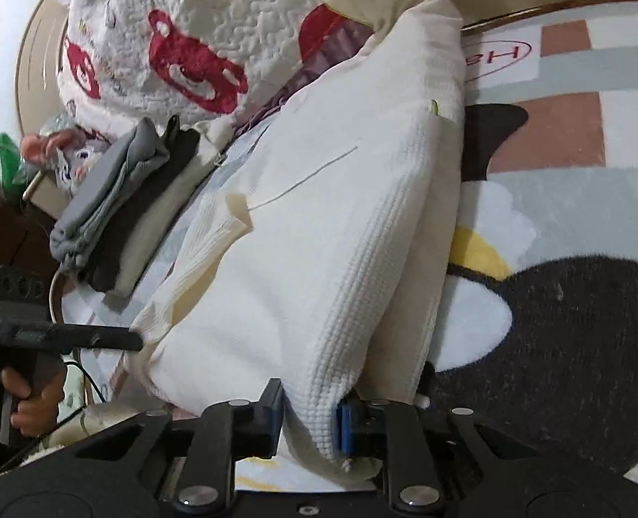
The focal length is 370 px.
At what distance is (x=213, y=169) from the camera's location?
2.110ft

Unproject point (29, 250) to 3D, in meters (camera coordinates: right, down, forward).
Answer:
(-0.762, -0.046, 0.776)

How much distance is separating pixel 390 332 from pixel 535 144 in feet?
0.45

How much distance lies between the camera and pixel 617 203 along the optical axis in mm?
124

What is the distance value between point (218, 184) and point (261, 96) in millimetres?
182

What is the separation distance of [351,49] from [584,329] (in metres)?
0.45

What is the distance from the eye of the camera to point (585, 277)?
0.391 feet

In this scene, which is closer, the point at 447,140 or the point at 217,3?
the point at 447,140

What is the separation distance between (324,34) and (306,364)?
45.8 centimetres

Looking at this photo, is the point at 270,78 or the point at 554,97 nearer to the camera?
the point at 554,97

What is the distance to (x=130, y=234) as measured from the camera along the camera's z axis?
1.865 ft

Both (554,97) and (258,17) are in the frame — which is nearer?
(554,97)

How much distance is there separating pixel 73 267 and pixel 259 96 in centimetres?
42.4

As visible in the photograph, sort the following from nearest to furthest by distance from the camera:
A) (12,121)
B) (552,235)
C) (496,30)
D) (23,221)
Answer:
(552,235) → (496,30) → (23,221) → (12,121)

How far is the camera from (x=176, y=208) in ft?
2.05

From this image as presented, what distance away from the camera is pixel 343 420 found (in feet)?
0.32

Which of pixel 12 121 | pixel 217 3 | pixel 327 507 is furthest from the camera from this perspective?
pixel 12 121

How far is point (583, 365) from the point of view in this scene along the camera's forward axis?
0.334 ft

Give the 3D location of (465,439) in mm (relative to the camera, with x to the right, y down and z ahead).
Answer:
(33, 39, 71)

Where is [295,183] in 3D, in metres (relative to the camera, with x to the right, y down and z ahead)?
(-0.016, -0.053, 0.258)

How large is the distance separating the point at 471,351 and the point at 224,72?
2.006 ft

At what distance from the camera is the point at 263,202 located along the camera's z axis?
28.0 cm

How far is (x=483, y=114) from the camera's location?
0.22m
